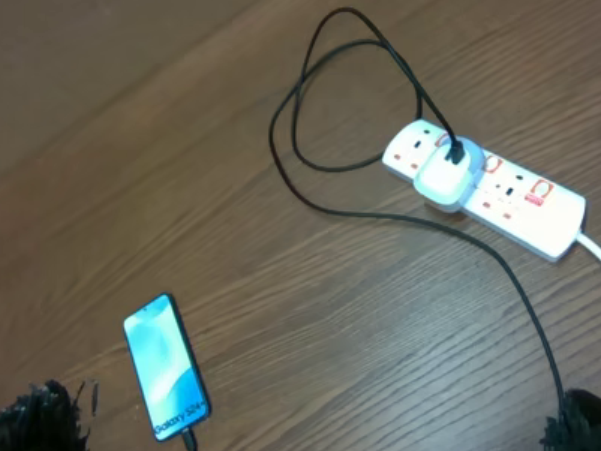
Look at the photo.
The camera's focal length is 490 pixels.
Q1. Of the white elongated plastic power strip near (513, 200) and the phone, how many sit further left in the photo than the phone: one or none?
A1. none

Q2. Imagine showing someone this image flipped left-to-right; which object would they see farther right, the white elongated plastic power strip or the phone?
A2. the phone

